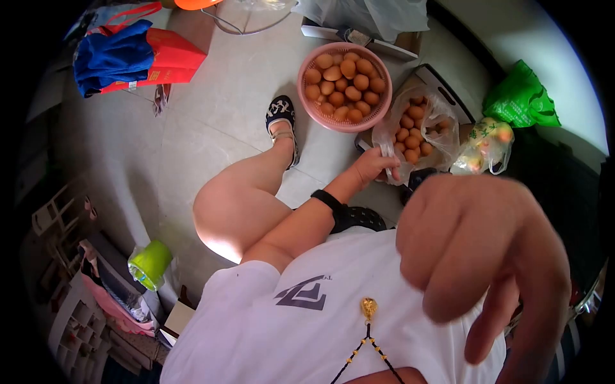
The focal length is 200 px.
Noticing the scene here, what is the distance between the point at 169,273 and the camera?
1.611m

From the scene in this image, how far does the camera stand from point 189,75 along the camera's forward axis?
497mm

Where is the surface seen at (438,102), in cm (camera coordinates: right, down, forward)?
(28.9, -24.2, 34.4)

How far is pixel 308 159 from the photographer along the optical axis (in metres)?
0.675

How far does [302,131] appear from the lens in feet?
2.099

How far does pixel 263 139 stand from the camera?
25.65 inches

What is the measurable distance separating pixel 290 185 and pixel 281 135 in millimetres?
214

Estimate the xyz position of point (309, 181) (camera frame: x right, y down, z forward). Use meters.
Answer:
(-0.016, -0.090, 0.718)

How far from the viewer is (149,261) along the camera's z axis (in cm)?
81.9

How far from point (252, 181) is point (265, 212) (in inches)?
2.73

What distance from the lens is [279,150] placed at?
1.631ft

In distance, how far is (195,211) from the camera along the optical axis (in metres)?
0.252

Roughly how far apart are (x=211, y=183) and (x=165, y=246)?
3.458 ft

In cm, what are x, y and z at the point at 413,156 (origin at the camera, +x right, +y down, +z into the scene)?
(32.3, -16.2, 57.0)

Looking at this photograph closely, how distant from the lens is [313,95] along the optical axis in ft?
1.595
